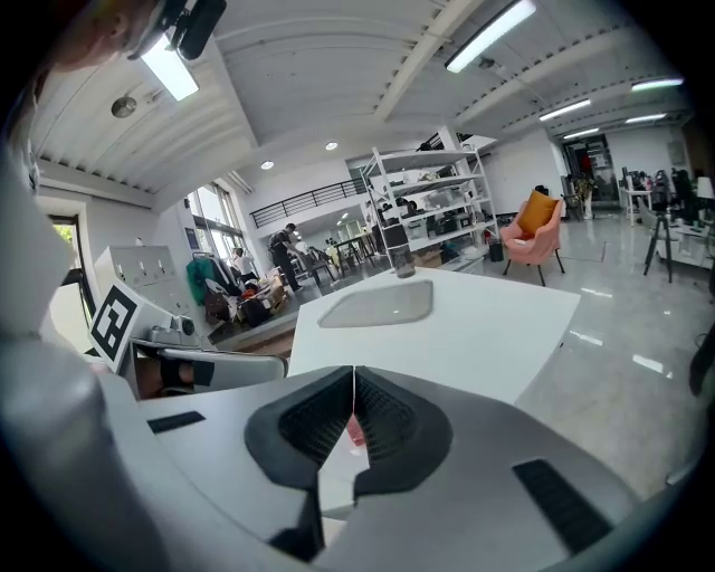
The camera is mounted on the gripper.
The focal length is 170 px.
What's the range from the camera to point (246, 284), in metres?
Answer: 2.780
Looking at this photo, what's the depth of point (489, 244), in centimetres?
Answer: 231.2
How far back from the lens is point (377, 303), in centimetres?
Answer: 54.5
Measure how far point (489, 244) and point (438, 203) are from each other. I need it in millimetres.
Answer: 1122
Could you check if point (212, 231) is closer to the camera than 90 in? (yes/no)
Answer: no
